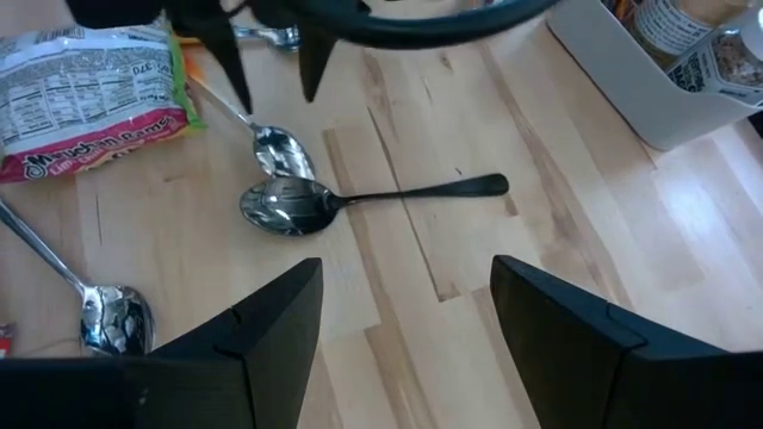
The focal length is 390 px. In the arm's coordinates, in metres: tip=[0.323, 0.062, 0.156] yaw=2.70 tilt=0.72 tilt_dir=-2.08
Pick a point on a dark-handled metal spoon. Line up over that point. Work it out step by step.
Dark-handled metal spoon: pixel (290, 204)
Going straight down, the gripper lands at: (378, 325)
Error right in the picture ≈ -0.061 m
Error up in the picture ≈ 0.076 m
Picture right, in the arm's axes = (cos(yaw), sin(yaw)) = (cos(2.70), sin(2.70)) = (-0.904, 0.427)
Picture up, in the arm's axes = (-sin(yaw), cos(yaw)) = (-0.427, -0.904)
Move = error right × picture right + error up × picture up = -0.061 × (-0.904, 0.427) + 0.076 × (-0.427, -0.904) = (0.023, -0.095) m
New position = tip + move = (0.323, 0.062) + (0.023, -0.095) = (0.346, -0.033) m
Length of the move = √(0.023² + (-0.095)²) = 0.098 m
Lined up to begin with (within 0.02 m)? 0.098 ≥ 0.02, so no
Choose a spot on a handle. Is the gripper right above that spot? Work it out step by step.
Handle: pixel (30, 237)
Going straight down, the gripper lands at: (378, 325)
Error right in the picture ≈ -0.232 m
Error up in the picture ≈ 0.051 m
Picture right, in the arm's axes = (cos(yaw), sin(yaw)) = (cos(2.70), sin(2.70)) = (-0.904, 0.427)
Picture up, in the arm's axes = (-sin(yaw), cos(yaw)) = (-0.427, -0.904)
Move = error right × picture right + error up × picture up = -0.232 × (-0.904, 0.427) + 0.051 × (-0.427, -0.904) = (0.188, -0.145) m
New position = tip + move = (0.323, 0.062) + (0.188, -0.145) = (0.511, -0.083) m
Length of the move = √(0.188² + (-0.145)²) = 0.237 m
Lined up (within 0.02 m)? 0.237 ≥ 0.02, so no
